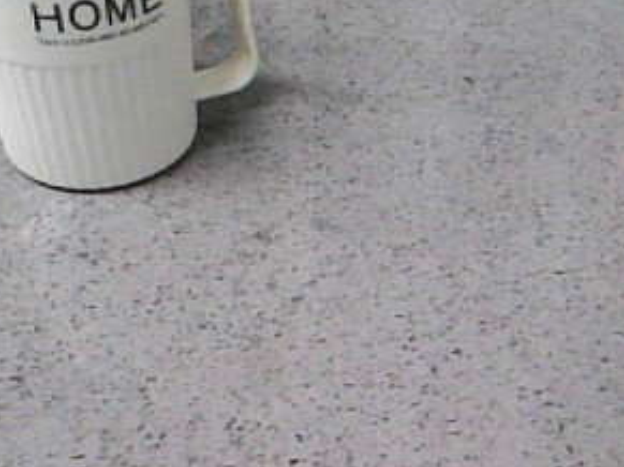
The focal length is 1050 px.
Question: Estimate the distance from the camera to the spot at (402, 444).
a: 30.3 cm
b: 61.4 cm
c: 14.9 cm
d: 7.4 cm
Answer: a

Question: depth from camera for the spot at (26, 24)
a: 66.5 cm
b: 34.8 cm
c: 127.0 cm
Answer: b

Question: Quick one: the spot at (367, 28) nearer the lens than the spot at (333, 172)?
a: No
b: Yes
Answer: a

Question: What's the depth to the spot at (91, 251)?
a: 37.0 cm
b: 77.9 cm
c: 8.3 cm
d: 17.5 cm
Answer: a

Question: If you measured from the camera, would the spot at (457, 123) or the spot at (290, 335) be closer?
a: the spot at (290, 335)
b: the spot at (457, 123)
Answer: a

